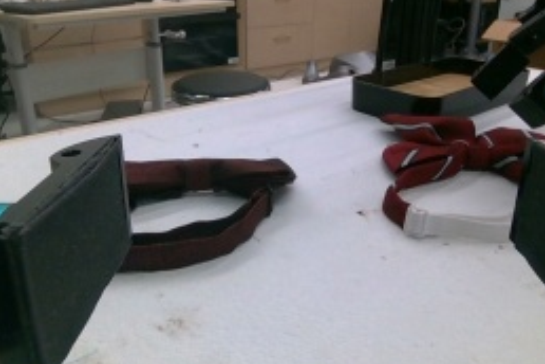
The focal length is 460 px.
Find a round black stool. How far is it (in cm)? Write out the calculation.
Pixel: (210, 85)
Endpoints: (172, 92), (263, 76)
Span in the image = √((263 - 172)² + (92 - 76)²) = 92 px
Actual span ≈ 30.8 cm
Depth = focal length · actual span / span in the image = 460 · 30.8 / 92 = 154.0 cm
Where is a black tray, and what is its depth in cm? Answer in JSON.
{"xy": [381, 94], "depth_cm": 42.2}
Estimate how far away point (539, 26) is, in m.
0.320
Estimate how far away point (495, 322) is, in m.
0.185
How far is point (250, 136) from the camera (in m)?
0.385
